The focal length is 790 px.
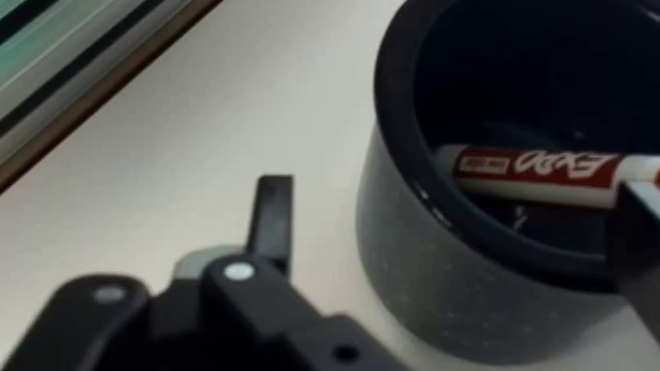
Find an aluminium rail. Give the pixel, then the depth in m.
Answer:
(62, 29), 0.270 m

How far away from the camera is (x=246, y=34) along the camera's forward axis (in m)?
0.321

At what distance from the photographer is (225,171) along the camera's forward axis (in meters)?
0.293

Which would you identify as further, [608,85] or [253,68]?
[253,68]

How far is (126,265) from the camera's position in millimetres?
274

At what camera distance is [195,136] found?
29.9 centimetres

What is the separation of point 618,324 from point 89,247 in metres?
0.185

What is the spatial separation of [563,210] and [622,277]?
0.056 m

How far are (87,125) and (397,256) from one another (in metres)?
0.135

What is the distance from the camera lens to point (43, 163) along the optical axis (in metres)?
0.288

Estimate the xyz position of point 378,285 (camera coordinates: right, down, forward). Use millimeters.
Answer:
(16, 33, 268)

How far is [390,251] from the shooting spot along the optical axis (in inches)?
9.40

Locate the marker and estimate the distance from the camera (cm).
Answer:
(546, 169), 21.5 cm

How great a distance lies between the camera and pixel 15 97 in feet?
0.874

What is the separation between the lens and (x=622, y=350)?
10.82 inches

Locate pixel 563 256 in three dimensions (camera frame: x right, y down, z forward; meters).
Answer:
(0.057, 0.017, 0.196)

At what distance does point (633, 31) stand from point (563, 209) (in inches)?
2.42

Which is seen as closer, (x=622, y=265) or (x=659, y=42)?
(x=622, y=265)

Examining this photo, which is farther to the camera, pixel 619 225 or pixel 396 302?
pixel 396 302
